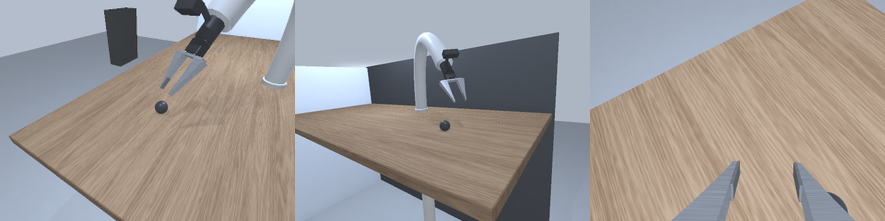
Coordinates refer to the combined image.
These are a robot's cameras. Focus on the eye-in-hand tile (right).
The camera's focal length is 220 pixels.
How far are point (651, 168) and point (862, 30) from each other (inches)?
They're about 15.6 in apart.
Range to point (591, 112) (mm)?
Maybe 373 mm.
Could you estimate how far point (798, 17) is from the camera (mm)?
The depth is 395 mm.
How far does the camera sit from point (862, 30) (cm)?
Around 35.4 cm.
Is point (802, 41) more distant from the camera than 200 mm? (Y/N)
Y.
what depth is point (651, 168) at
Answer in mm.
Roughly 310 mm from the viewpoint.
